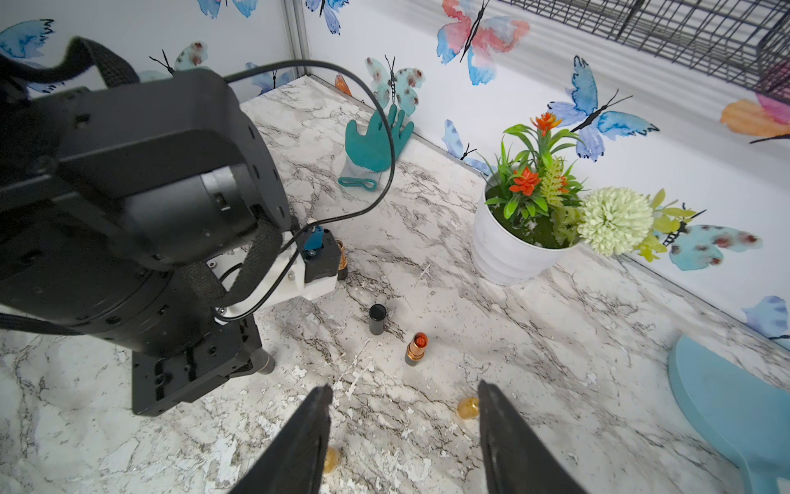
**From the jaws, how far left or right is the uncapped copper lipstick @ <417, 348>, in millimeters? No need to be exact.**
Right 19 mm

**Are my fingertips within 100 mm of the loose black tube @ <377, 318>?
(A) No
(B) Yes**
A

**Find the distance between the uncapped copper lipstick @ <417, 348> and the camera.
(A) 280 mm
(B) 481 mm
(C) 162 mm
(D) 94 mm**
A

